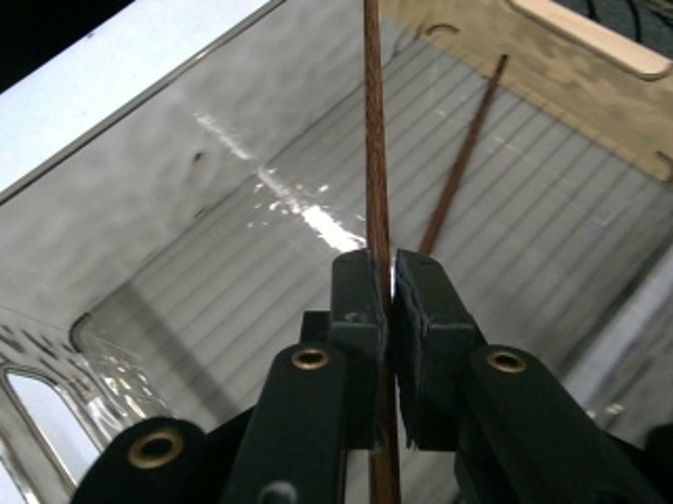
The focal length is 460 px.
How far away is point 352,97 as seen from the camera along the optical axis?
241mm

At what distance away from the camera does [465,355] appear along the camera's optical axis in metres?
0.07

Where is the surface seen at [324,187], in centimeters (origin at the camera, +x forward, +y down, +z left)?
(22.0, -3.1, 0.6)

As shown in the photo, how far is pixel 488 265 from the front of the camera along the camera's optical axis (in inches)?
7.90

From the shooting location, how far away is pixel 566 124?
0.23 metres

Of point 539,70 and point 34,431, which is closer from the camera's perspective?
point 34,431

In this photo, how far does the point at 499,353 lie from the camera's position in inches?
2.78

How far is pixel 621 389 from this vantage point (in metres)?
0.18

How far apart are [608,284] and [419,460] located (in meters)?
0.11

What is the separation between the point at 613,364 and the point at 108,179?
0.21 metres

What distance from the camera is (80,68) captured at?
0.873ft

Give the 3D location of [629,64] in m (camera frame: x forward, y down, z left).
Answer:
(0.199, -0.083, -0.129)

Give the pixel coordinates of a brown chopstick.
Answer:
(375, 127)

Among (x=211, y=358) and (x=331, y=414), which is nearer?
(x=331, y=414)

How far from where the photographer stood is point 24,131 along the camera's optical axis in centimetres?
25.1

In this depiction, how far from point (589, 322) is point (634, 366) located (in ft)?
0.07

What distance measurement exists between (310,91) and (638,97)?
149 millimetres

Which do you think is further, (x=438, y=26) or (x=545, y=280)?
(x=438, y=26)
